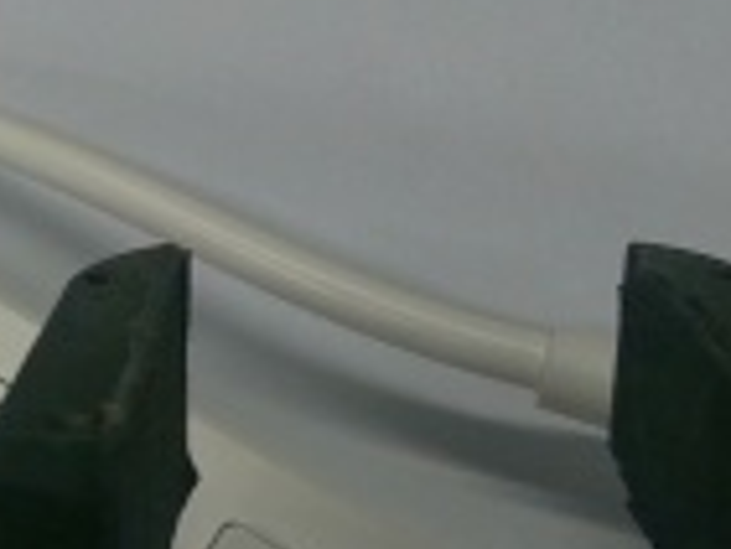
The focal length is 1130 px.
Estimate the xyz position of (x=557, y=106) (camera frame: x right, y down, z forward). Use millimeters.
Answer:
(30, -26, 178)

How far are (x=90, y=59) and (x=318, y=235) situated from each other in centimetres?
5.1

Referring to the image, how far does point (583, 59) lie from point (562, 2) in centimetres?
1.2

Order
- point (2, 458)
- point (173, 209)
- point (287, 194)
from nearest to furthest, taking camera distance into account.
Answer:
point (2, 458)
point (173, 209)
point (287, 194)

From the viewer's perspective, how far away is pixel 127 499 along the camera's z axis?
74 millimetres

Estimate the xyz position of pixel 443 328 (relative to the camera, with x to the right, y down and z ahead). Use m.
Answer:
(0.009, 0.007, 0.140)

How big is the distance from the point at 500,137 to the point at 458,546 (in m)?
0.06

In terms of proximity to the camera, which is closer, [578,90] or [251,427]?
[251,427]

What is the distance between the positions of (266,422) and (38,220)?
0.159ft

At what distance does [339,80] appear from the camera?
0.595 feet

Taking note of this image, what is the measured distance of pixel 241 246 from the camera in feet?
0.48

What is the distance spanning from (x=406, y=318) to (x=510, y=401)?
0.03 metres

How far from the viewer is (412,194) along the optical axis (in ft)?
0.56

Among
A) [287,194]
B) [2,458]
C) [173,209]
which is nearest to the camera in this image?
[2,458]

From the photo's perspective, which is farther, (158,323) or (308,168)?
(308,168)

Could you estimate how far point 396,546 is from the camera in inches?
4.85

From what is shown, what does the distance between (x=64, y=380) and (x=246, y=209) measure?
0.312 ft

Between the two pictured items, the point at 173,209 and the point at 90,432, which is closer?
the point at 90,432

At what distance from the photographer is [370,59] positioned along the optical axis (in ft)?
0.60

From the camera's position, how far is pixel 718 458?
8.6cm

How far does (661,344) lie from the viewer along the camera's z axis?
9.6 cm

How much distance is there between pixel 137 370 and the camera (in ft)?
0.26

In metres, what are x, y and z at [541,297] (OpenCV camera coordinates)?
(0.025, 0.003, 0.164)
